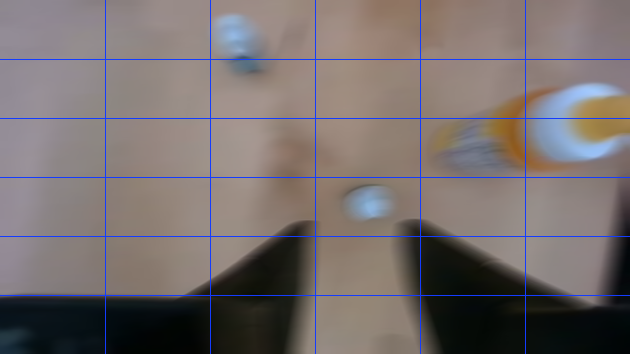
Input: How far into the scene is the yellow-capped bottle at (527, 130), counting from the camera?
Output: 12.5 cm.
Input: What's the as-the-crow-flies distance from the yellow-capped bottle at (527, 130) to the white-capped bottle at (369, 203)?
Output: 7.9 cm.
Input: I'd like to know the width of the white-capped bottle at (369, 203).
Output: 1.9 cm.
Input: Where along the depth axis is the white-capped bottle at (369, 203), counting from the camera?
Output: 17.1 cm.
